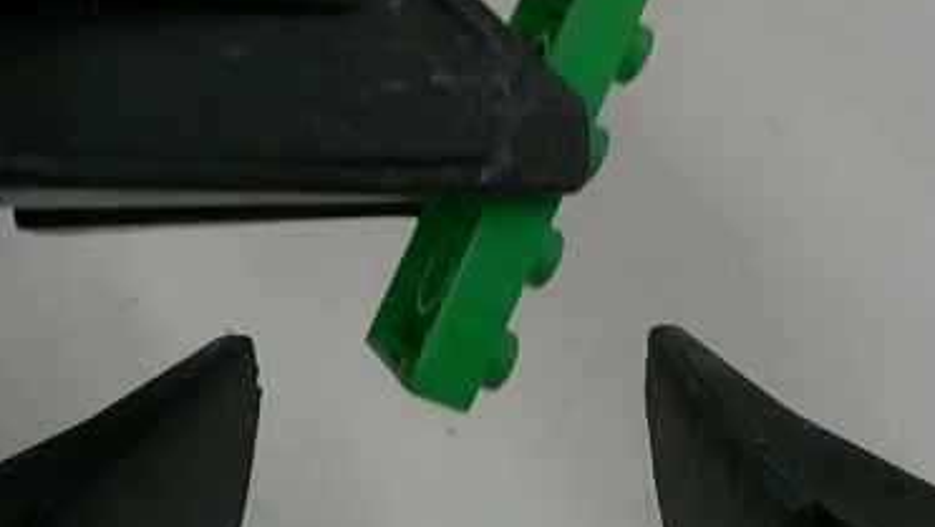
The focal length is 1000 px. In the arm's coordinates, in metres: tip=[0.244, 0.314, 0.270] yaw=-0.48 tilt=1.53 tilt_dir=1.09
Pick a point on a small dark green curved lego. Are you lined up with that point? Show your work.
Small dark green curved lego: at (439, 331)
Where the gripper would land if lowered straight down: (451, 353)
Gap right in the picture ~ 0.000 m
Gap up in the picture ~ -0.007 m (measured parallel to the ground, though from here the point appears above the landing spot)
Picture right, in the arm's axes = (cos(yaw), sin(yaw)) = (cos(-0.48), sin(-0.48)) = (0.887, -0.462)
Picture up, in the arm's axes = (-sin(yaw), cos(yaw)) = (0.462, 0.887)
Move = gap right * picture right + gap up * picture up = 0.000 * (0.887, -0.462) + (-0.007) * (0.462, 0.887) = (-0.003, -0.006) m
Target = tip + move = (0.244, 0.314) + (-0.003, -0.006) = (0.241, 0.308) m
Length of the move = sqrt((-0.003)**2 + (-0.006)**2) = 0.007 m
Lined up (within 0.02 m)? 0.007 < 0.02, so yes
